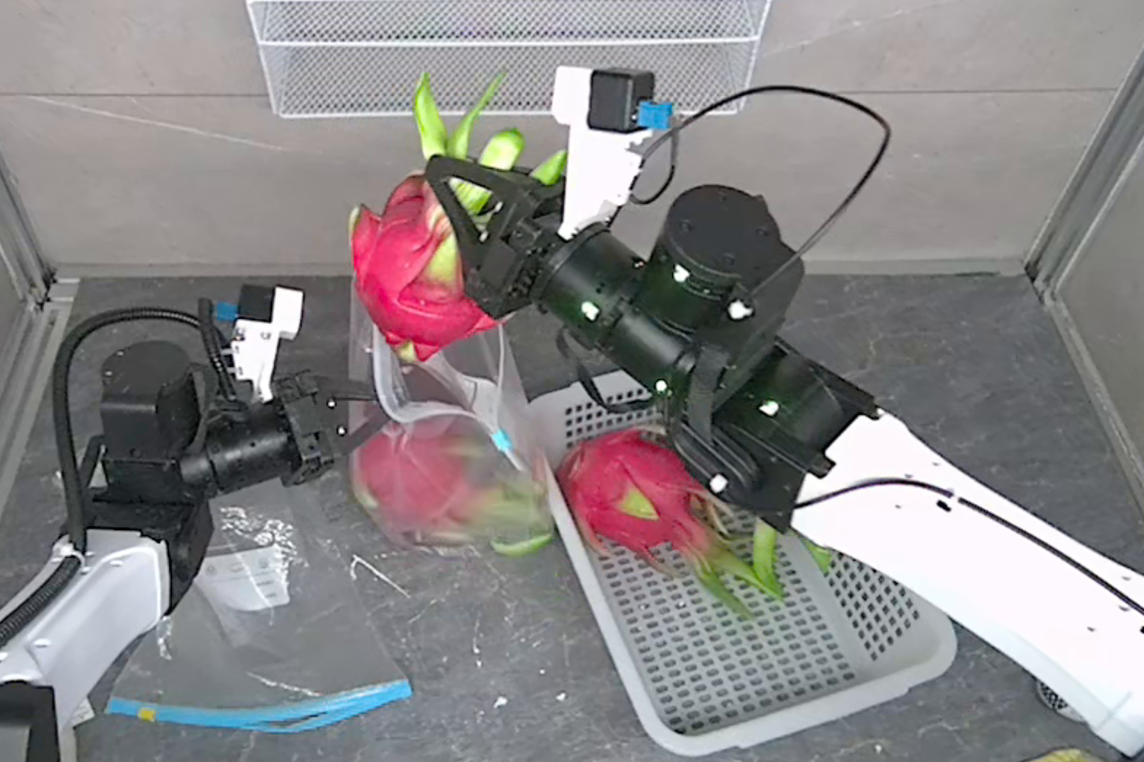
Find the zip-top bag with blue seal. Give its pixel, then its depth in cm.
(270, 634), 94.3 cm
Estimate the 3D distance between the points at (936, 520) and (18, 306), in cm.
110.0
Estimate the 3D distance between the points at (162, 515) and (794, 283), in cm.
40.9
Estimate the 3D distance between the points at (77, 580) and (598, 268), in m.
0.332
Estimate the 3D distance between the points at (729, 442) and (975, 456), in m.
0.647
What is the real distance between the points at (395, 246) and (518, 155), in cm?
10.4
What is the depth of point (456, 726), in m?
0.893
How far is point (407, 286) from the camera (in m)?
0.661
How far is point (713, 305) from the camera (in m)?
0.508
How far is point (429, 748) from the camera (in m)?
0.884
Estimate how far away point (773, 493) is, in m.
0.540
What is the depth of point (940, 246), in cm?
124.5
